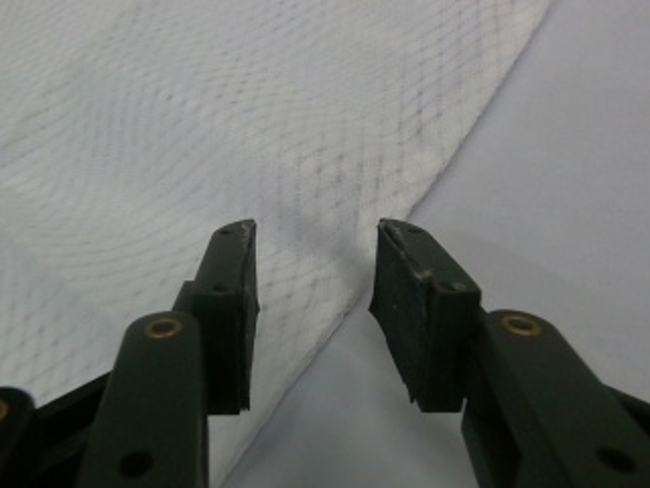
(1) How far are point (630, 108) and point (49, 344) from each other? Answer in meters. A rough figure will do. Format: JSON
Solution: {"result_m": 0.18}
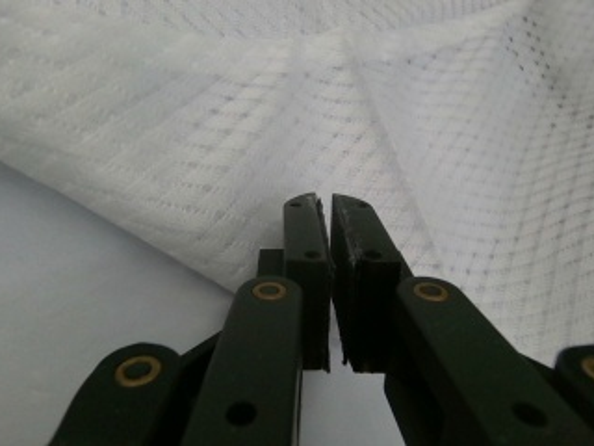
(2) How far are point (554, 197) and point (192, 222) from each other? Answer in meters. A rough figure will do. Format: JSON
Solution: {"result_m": 0.15}
